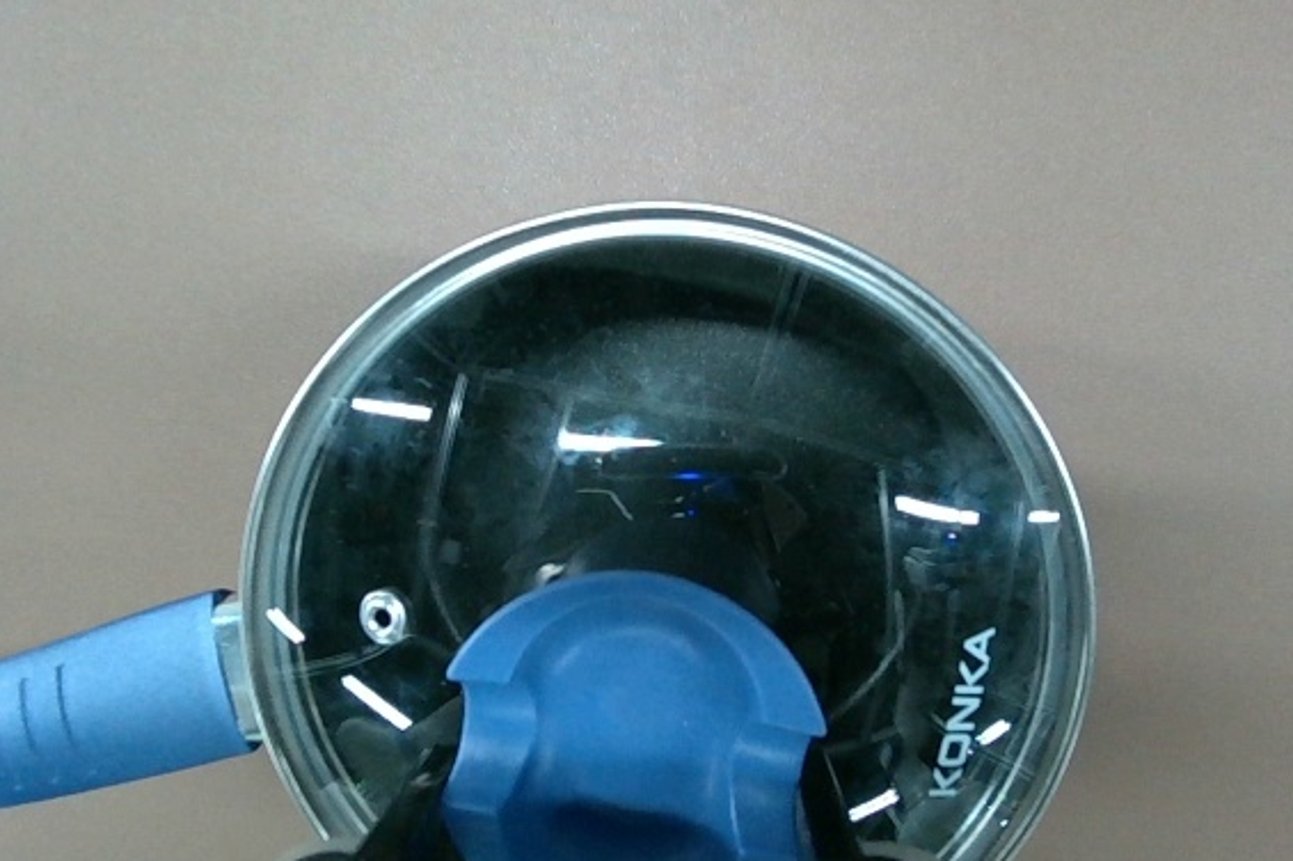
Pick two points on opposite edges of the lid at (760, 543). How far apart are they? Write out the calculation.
Real size ≈ 17.1 cm
Edges: (254, 495), (1090, 575)
Apparent size = √((1090 - 254)² + (575 - 495)²) = 840 px
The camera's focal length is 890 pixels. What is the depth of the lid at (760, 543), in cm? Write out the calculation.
Distance = focal length · real size / apparent size = 890 · 17.1 / 840 = 18.1 cm
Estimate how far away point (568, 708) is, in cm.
13.9
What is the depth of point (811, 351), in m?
0.18
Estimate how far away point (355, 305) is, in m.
0.25
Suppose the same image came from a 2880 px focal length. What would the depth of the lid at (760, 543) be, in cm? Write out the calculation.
Distance = focal length · real size / apparent size = 2880 · 17.1 / 840 = 58.6 cm
